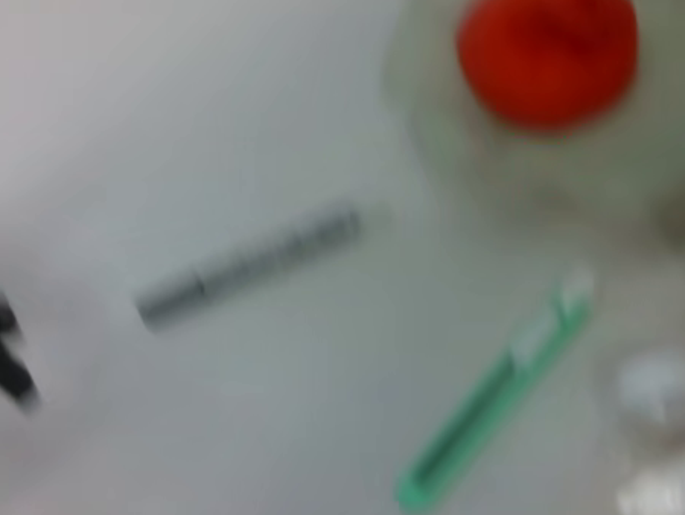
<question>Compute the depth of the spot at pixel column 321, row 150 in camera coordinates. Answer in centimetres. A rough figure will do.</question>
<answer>50cm</answer>
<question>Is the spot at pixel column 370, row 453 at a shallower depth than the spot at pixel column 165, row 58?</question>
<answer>Yes</answer>
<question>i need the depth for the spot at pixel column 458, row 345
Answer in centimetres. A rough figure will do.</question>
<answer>40cm</answer>
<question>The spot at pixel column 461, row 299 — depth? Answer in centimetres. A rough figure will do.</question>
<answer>41cm</answer>
